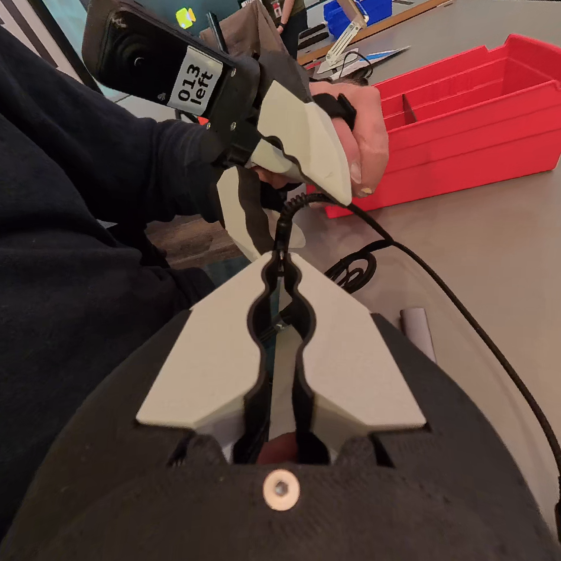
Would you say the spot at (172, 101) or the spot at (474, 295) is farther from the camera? spot at (474, 295)
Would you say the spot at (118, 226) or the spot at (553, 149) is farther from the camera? spot at (118, 226)
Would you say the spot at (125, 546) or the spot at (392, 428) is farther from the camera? spot at (392, 428)
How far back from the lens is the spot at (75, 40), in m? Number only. 3.745
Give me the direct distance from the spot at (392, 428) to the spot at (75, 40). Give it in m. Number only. 5.397
